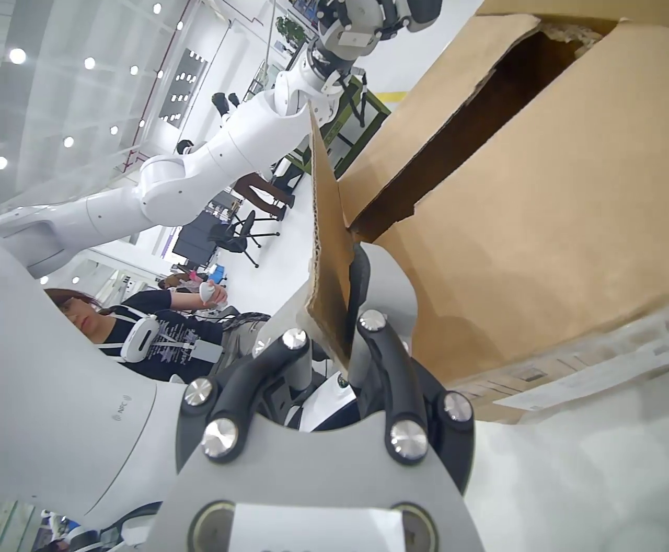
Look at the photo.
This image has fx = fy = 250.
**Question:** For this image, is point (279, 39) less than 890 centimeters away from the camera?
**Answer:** yes

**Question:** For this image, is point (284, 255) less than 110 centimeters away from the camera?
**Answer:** no

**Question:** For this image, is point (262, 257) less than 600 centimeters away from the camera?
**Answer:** yes

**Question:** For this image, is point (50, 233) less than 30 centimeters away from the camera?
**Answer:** no

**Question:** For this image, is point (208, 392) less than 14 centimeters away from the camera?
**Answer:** yes

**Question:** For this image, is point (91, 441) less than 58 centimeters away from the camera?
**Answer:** yes

